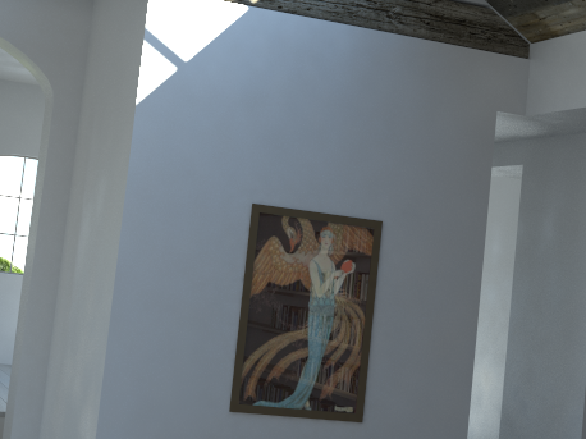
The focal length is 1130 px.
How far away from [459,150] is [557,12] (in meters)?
0.87

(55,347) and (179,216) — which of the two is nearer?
(179,216)

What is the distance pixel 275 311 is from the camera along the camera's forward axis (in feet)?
19.1

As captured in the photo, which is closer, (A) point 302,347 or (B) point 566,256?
(A) point 302,347

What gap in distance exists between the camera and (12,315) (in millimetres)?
11615

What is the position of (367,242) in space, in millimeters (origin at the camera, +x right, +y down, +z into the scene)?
(385, 118, 6042)

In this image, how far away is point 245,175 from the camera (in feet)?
18.9

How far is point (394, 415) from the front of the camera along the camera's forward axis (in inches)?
240

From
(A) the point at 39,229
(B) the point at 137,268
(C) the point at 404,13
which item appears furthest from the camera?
(A) the point at 39,229

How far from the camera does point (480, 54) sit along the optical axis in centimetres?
632

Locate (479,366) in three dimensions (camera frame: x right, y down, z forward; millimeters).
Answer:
(1477, 1174, 9438)

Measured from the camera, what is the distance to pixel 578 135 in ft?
22.5

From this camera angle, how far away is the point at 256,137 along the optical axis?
5.79 metres

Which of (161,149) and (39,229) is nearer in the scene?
(161,149)

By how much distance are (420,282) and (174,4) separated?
6.44ft

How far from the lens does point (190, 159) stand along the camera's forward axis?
5.65 m

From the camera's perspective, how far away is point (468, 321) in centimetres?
628

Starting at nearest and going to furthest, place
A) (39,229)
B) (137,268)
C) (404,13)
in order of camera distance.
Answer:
1. (137,268)
2. (404,13)
3. (39,229)

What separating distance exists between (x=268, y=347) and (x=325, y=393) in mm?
401

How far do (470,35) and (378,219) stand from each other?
116 cm

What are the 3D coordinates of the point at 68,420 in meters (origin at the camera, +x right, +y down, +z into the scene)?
(-1.19, 1.07, 6.00)

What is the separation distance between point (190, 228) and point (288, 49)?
107 cm

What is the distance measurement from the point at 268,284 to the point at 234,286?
179 mm
